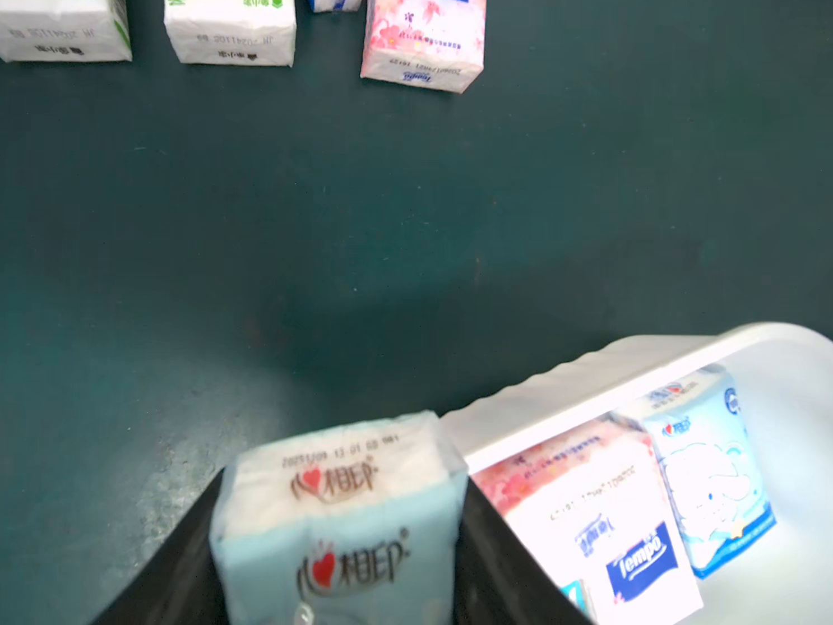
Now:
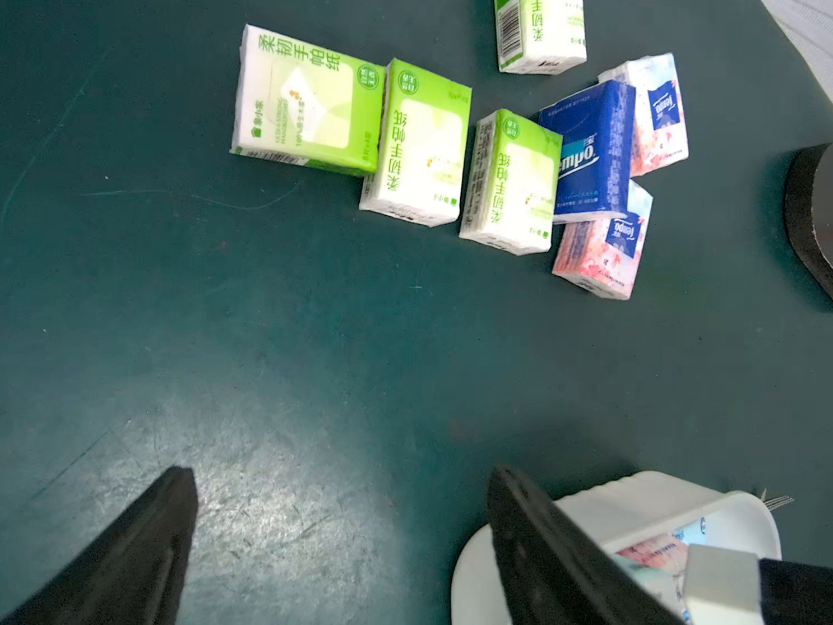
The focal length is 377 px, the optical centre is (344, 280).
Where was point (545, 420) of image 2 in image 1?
[409, 294]
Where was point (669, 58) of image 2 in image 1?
out of view
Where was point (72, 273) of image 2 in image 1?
out of view
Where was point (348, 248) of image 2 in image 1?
[10, 119]
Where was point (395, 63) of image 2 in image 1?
out of view
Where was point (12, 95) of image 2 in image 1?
out of view
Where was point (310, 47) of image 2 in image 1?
out of view
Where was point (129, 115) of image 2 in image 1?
out of view
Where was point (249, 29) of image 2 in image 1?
out of view
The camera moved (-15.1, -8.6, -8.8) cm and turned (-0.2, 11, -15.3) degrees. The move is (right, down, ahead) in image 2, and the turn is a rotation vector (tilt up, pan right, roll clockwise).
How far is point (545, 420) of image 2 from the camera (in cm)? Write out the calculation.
Match in image 1: (409, 294)
Lens distortion: small
Corrected for the turn = (409, 294) rotated by (0.2, -11, 15.3) degrees = (331, 299)
Disparity in x = 331 − 545 = -214 px
Pixels from centre = 331 − 344 = -13 px
Depth = (focal length × move right − pixels from centre × move ahead) ÷ disparity = (377 × (-15.1) − (-13) × (-8.8)) ÷ (-214) = (-5692.7 − 114.4) ÷ (-214) = -5807.1 ÷ (-214) = 27.1 cm
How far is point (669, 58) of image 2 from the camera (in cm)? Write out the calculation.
Match in image 1: out of view, so can't triangulate
Depth by eye ≈ 27.2 cm
